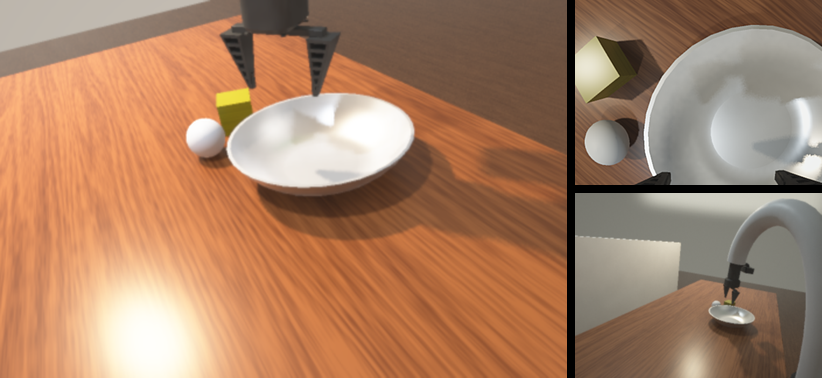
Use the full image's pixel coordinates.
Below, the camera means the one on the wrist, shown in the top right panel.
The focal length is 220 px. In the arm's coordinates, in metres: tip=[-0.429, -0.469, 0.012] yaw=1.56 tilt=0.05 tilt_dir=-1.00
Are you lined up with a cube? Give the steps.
Cube: pixel (599, 69)
Going straight down, the gripper lands at: (721, 136)
Gap right in the picture: about -0.098 m
Gap up in the picture: about 0.062 m
Picture right, in the arm's axes = (cos(yaw), sin(yaw)) = (cos(1.56), sin(1.56)) = (0.011, 1.000)
Picture up, in the arm's axes = (-sin(yaw), cos(yaw)) = (-1.000, 0.011)
Move = gap right * picture right + gap up * picture up = -0.098 * (0.011, 1.000) + 0.062 * (-1.000, 0.011) = (-0.063, -0.097) m
Target = tip + move = (-0.429, -0.469) + (-0.063, -0.097) = (-0.492, -0.566) m
Length of the move = sqrt((-0.063)^2 + (-0.097)^2) = 0.116 m
Lined up (within 0.02 m)? 0.116 >= 0.02, so no
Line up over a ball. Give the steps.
Ball: pixel (607, 142)
Going straight down, the gripper lands at: (721, 136)
Gap right in the picture: about -0.095 m
Gap up in the picture: about 0.001 m
Picture right, in the arm's axes = (cos(yaw), sin(yaw)) = (cos(1.56), sin(1.56)) = (0.011, 1.000)
Picture up, in the arm's axes = (-sin(yaw), cos(yaw)) = (-1.000, 0.011)
Move = gap right * picture right + gap up * picture up = -0.095 * (0.011, 1.000) + 0.001 * (-1.000, 0.011) = (-0.002, -0.095) m
Target = tip + move = (-0.429, -0.469) + (-0.002, -0.095) = (-0.431, -0.564) m
Length of the move = sqrt((-0.002)^2 + (-0.095)^2) = 0.095 m
Lined up before the move (within 0.02 m)? 0.095 >= 0.02, so no
